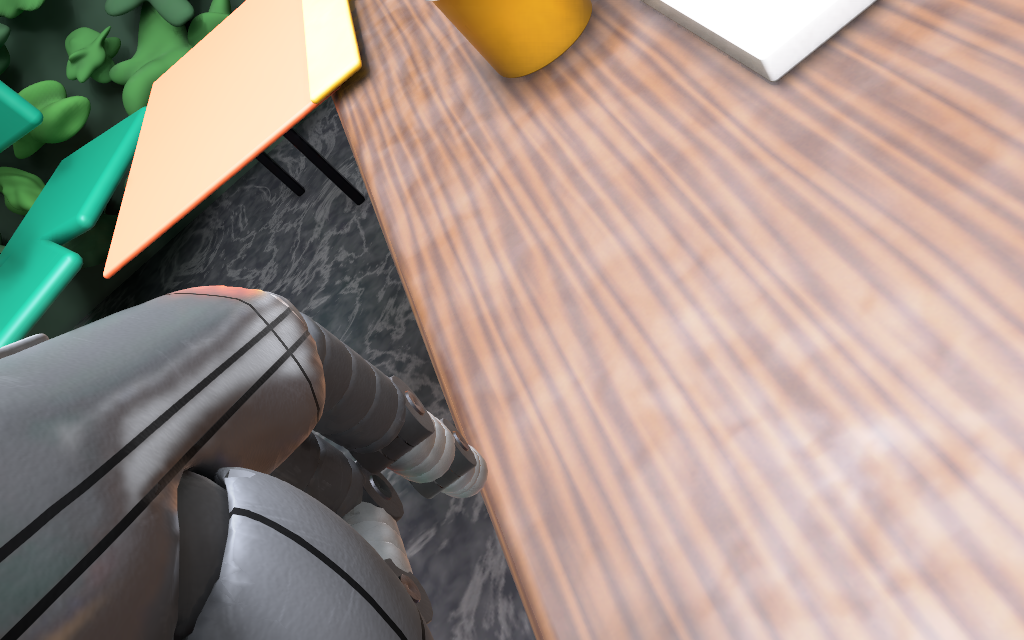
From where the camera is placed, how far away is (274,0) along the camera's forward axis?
1.051 metres

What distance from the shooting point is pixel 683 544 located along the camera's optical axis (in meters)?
0.307

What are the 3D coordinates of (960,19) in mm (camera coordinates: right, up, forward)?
(206, 138, 375)

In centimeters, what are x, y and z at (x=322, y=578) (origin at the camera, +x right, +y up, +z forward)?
(-1.7, -2.4, 7.5)

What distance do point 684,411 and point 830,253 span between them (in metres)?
0.091

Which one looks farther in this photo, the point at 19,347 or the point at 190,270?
the point at 190,270

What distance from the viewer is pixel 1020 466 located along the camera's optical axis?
0.839 feet

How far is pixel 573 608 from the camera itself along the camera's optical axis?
0.319m

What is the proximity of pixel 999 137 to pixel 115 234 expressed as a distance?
833 millimetres

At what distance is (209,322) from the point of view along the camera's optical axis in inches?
3.73

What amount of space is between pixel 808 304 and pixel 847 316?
1.8 centimetres

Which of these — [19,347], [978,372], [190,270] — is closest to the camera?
[19,347]

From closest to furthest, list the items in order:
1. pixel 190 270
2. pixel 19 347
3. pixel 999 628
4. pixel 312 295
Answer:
pixel 19 347 < pixel 999 628 < pixel 312 295 < pixel 190 270

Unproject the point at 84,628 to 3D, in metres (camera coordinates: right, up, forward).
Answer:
(-0.029, -0.021, 0.056)

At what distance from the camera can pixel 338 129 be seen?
266.0 centimetres

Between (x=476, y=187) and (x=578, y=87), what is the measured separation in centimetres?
9.3

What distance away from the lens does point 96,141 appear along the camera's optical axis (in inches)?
93.83

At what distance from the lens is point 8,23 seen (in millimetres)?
2442

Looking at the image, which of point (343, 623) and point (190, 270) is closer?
point (343, 623)

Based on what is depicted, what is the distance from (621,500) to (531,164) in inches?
9.87

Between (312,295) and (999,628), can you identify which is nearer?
(999,628)

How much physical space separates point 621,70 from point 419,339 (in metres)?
1.280

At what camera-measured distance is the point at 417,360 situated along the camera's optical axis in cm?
171.2
